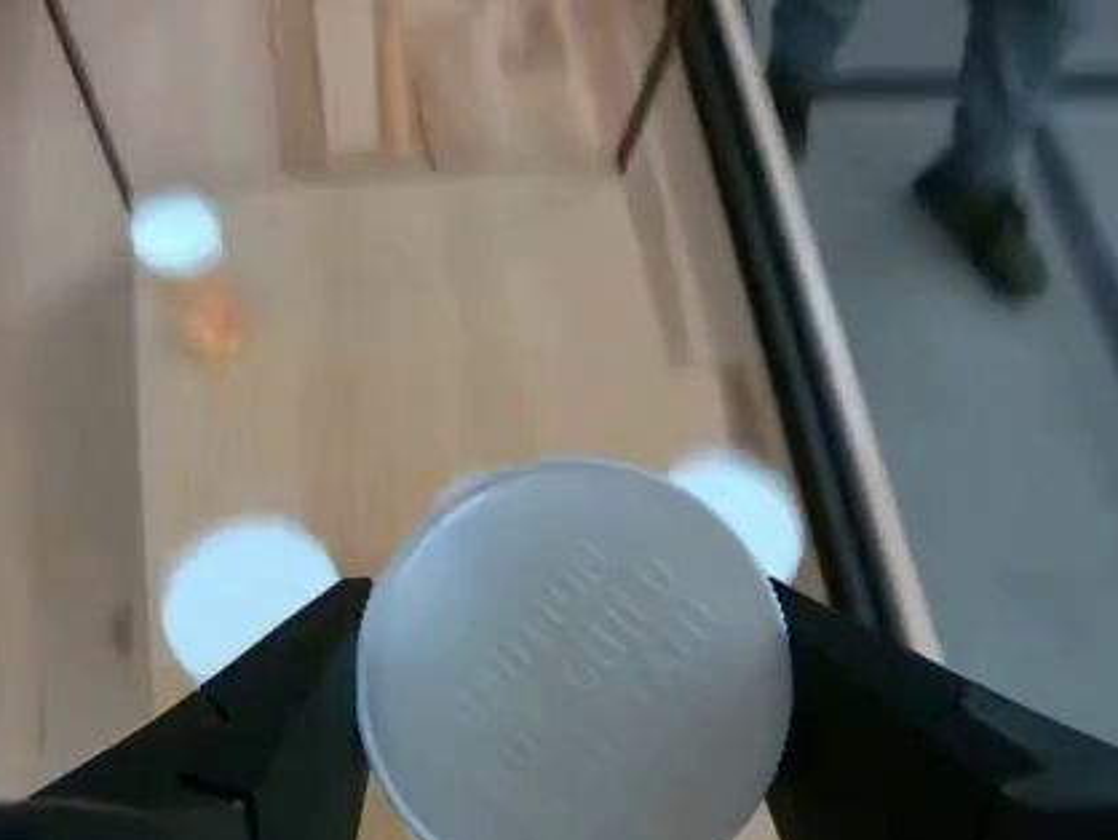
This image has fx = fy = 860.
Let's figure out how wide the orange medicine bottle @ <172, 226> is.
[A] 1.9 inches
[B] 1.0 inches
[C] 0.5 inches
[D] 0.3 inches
B

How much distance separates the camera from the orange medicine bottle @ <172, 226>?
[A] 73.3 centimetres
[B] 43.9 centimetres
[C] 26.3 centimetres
C

